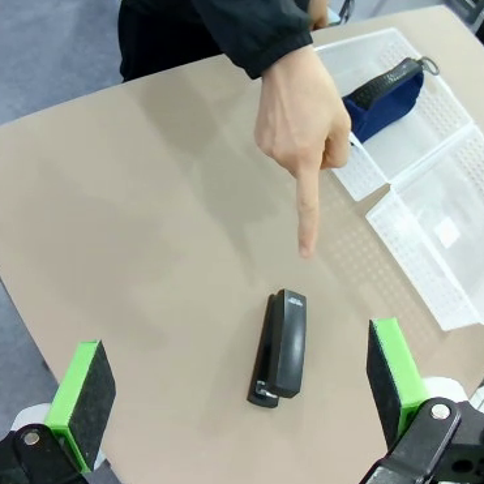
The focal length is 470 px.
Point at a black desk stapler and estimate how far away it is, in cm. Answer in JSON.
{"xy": [278, 364], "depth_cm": 42.2}
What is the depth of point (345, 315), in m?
0.53
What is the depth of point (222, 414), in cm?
43.4
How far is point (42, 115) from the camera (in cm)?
52.6
